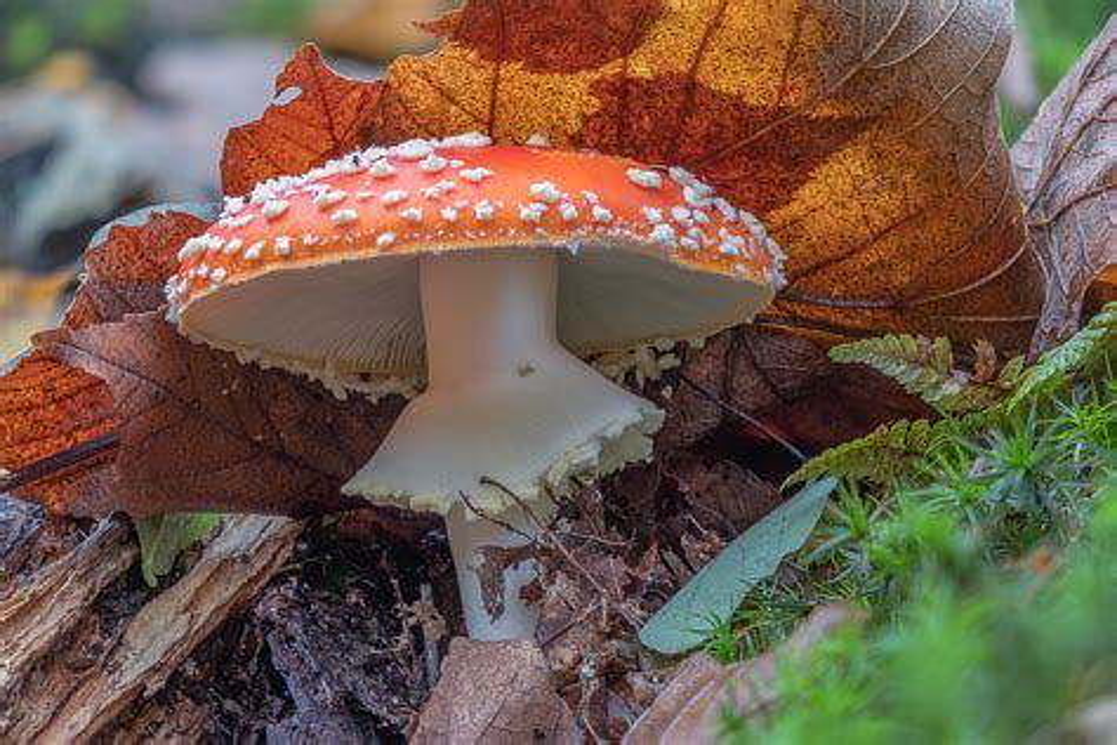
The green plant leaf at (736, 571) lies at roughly 0.33 metres from the camera.
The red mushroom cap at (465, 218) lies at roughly 0.32 metres from the camera.
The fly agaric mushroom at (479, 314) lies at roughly 0.36 metres from the camera.
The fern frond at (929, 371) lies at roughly 0.35 metres from the camera.
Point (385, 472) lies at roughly 0.37 metres from the camera.
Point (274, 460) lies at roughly 0.39 metres from the camera.
